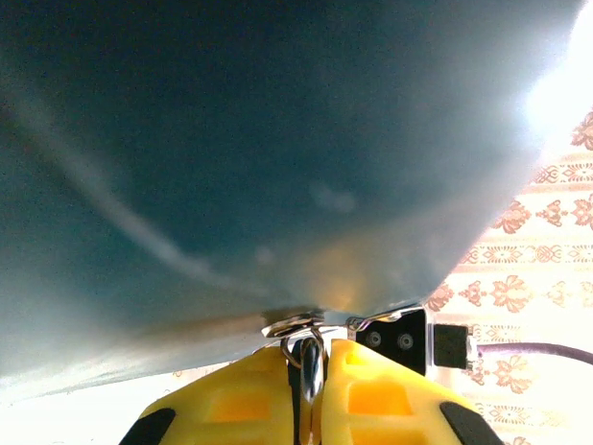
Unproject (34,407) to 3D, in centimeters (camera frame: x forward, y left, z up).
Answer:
(10.8, 7.6, -5.4)

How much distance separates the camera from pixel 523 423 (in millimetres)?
640

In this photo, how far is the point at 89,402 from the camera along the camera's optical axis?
0.127m

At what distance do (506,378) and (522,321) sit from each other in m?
0.105

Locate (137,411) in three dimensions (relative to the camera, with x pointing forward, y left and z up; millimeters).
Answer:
(149, 64, -77)

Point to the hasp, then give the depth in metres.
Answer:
(294, 329), 0.085 metres

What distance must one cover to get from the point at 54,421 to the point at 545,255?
0.740m

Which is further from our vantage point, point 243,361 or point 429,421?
point 243,361

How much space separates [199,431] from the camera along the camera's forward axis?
0.058 m

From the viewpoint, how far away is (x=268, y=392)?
6.9cm

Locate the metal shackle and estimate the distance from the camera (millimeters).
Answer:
(311,370), 74 millimeters

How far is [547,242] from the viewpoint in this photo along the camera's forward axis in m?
0.648

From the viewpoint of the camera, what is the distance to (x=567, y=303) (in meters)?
0.634

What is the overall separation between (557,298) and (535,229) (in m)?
0.124

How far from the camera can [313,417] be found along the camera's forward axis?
7.1cm

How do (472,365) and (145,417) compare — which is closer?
(145,417)

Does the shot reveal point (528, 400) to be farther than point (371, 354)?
Yes

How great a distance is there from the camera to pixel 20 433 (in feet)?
0.342
